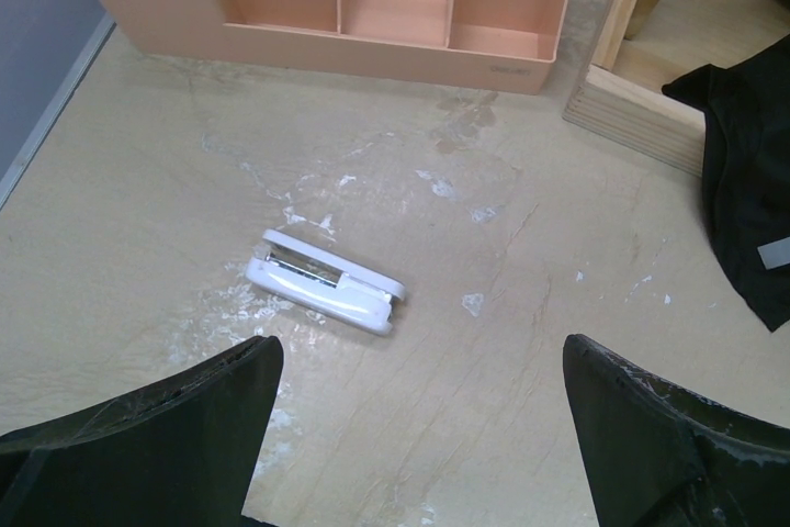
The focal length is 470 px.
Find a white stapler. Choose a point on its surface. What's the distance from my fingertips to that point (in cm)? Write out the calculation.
Where the fingertips would meet: pixel (420, 348), depth ≈ 14.8 cm
White stapler: pixel (306, 275), depth ≈ 31.1 cm
Forward = object depth - fingertip depth = 31.1 - 14.8 = 16.3 cm
Right of the fingertips ≈ -8.4 cm
Down from the fingertips ≈ -2.0 cm
Distance = √(forward² + right² + down²) = √(16.3² + (-8.4)² + (-2.0)²) = 18.4 cm
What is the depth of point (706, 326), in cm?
36.0
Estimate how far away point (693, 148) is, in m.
0.361
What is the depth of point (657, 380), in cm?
10.3
